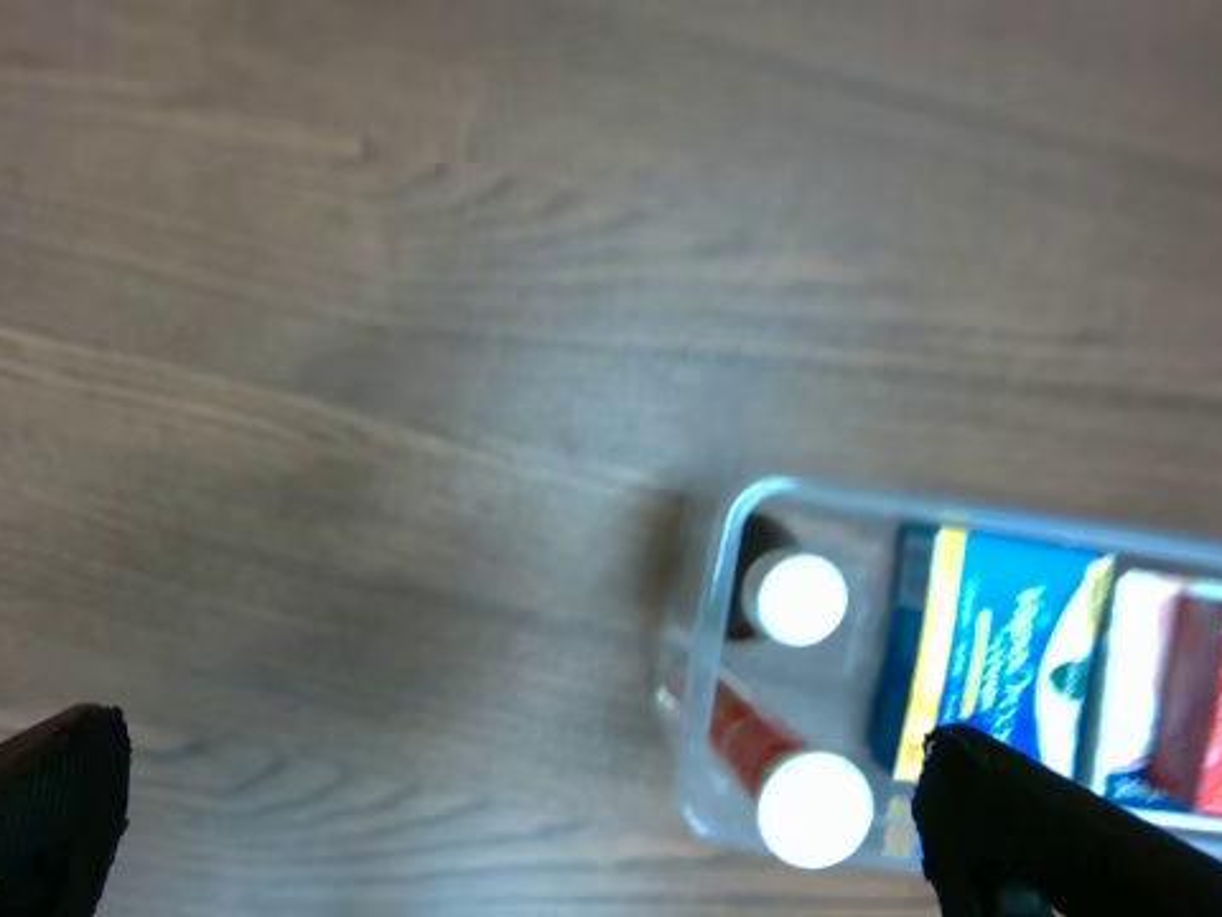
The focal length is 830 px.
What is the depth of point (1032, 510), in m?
0.396
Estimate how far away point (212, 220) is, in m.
0.373
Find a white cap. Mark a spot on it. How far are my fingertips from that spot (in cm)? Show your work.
Where the fingertips would meet: at (511, 753), depth ≈ 9.5 cm
White cap: at (813, 811), depth ≈ 24.5 cm
Forward = object depth - fingertip depth = 24.5 - 9.5 = 15.0 cm
Right of the fingertips ≈ 8.8 cm
Down from the fingertips ≈ 7.1 cm
Straight-line distance = √(forward² + right² + down²) = √(15.0² + 8.8² + 7.1²) = 18.8 cm
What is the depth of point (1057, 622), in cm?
35.8
